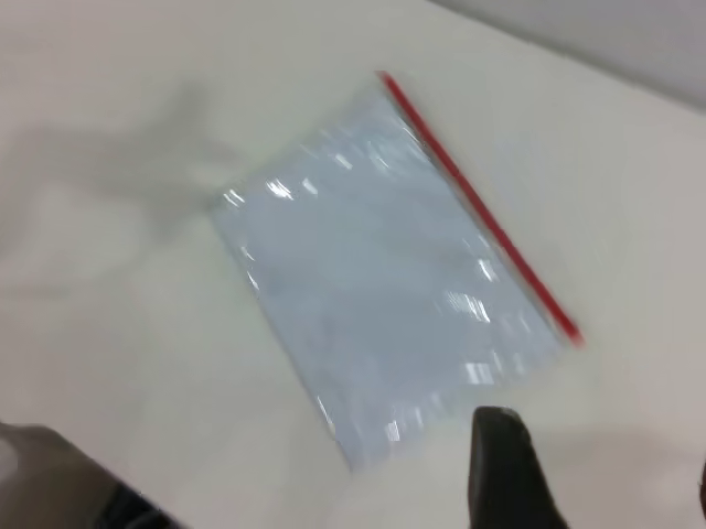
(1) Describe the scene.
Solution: A clear plastic bag with a red strip along one edge lies flat on a pale, off-white surface. Dark gripper parts show along the bottom of the view, and soft shadows fall on the surface. The picture is somewhat blurry, with a grey area in the top right corner.
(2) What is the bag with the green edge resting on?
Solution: The bag's edge is red, not green, and it is resting on a pale, off-white surface.
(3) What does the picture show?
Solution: It shows a clear plastic bag with a red edge lying on a pale surface, with dark gripper parts at the bottom.
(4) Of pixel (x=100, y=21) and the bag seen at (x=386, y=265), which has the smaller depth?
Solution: The bag seen at (x=386, y=265)
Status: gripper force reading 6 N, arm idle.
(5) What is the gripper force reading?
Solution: The gripper force reading is 6 N.
